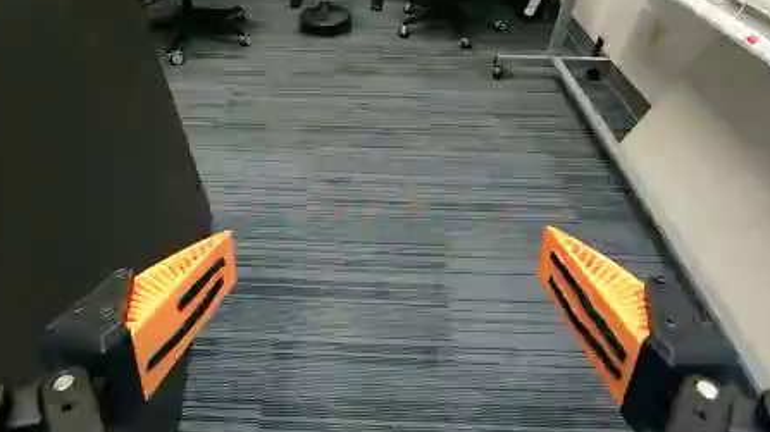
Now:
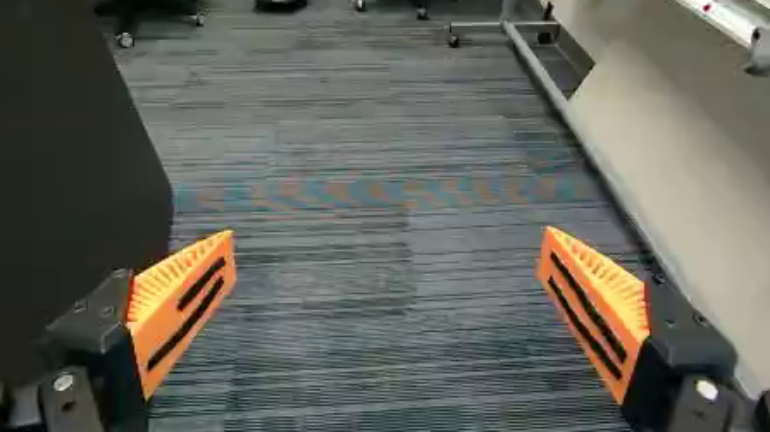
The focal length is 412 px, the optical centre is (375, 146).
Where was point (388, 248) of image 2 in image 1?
[421, 289]
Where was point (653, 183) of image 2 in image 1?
[715, 242]
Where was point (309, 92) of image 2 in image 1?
[348, 117]
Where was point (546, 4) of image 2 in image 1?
[597, 39]
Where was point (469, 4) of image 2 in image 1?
[514, 35]
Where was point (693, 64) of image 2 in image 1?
[766, 119]
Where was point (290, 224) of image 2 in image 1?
[323, 256]
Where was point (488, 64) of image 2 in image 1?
[533, 98]
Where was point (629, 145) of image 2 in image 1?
[688, 198]
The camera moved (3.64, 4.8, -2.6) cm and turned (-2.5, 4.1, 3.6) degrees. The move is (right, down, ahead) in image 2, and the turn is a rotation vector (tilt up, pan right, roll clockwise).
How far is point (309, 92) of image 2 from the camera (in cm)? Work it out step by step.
Match in image 1: (348, 117)
Lens distortion: small
Without the rotation = (348, 117) rotated by (2.5, -4.1, -3.6) degrees = (316, 101)
Disparity in y = 101 − 92 = 9 px, too small to triangulate
Depth ≈ 179.2 cm
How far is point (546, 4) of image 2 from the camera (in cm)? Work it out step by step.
Match in image 1: (597, 39)
Lens distortion: small
Without the rotation = (597, 39) rotated by (2.5, -4.1, -3.6) degrees = (555, 11)
Disparity in x = 555 − 546 = 9 px, too small to triangulate
Depth ≈ 223.1 cm
